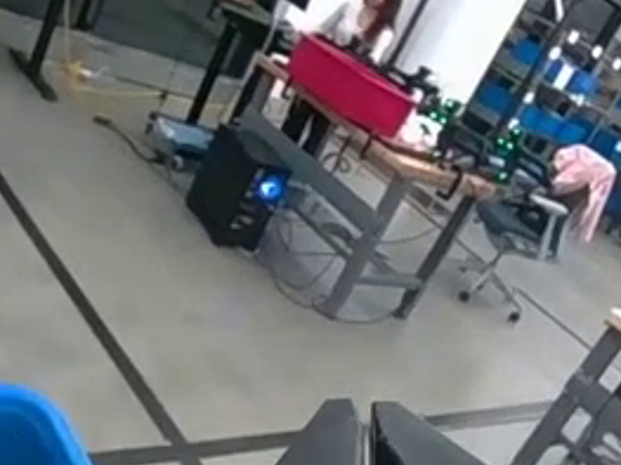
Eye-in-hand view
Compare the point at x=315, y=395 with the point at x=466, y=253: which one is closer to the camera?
the point at x=315, y=395

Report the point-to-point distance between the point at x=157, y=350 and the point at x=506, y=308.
about 2.93 m

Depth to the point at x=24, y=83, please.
about 4.78 m

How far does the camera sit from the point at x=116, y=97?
about 5.33 m

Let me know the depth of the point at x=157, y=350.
about 2.82 m

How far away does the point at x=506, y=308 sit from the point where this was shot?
about 5.08 m

